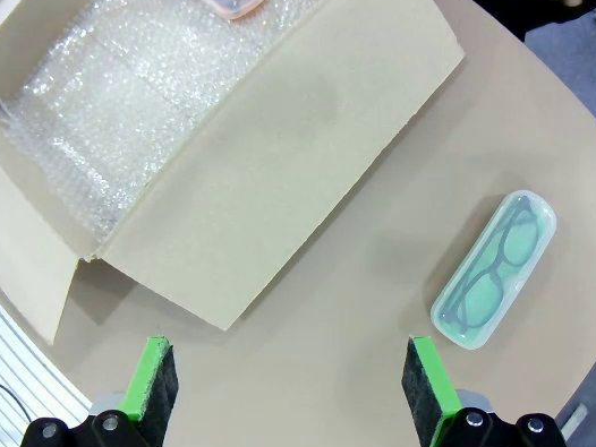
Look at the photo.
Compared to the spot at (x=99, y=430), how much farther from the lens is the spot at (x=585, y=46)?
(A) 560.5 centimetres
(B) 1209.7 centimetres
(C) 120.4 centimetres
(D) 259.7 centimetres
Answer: (C) 120.4 centimetres
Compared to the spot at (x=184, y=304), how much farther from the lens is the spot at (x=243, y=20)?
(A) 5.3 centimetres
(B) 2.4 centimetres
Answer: (A) 5.3 centimetres
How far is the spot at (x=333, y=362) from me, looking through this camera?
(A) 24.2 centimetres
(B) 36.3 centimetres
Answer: (B) 36.3 centimetres
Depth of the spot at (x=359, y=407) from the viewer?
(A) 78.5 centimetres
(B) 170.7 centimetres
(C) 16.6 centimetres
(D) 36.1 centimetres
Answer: (D) 36.1 centimetres
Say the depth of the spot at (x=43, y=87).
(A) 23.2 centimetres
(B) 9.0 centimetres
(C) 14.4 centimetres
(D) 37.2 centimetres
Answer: (D) 37.2 centimetres
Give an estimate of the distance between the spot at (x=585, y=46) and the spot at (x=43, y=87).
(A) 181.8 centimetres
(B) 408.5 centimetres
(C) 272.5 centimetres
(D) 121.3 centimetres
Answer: (A) 181.8 centimetres
